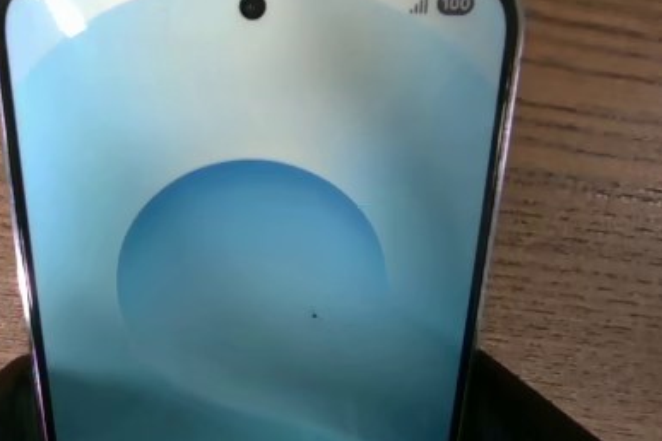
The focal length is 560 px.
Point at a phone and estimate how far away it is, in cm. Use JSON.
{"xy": [257, 105], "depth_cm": 7.2}
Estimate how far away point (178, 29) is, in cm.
6.9
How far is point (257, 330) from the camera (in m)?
0.08
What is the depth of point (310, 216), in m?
0.08
